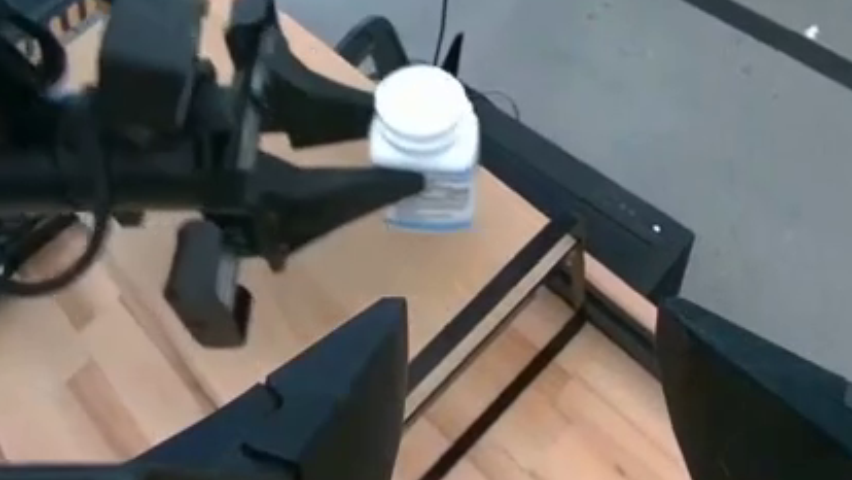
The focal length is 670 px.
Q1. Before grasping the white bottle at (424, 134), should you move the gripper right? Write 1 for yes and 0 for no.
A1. 0

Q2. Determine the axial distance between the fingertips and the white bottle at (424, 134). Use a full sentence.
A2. Projected onto the approach axis, the distance from the fingertips to the white bottle at (424, 134) comes to 18.8cm.

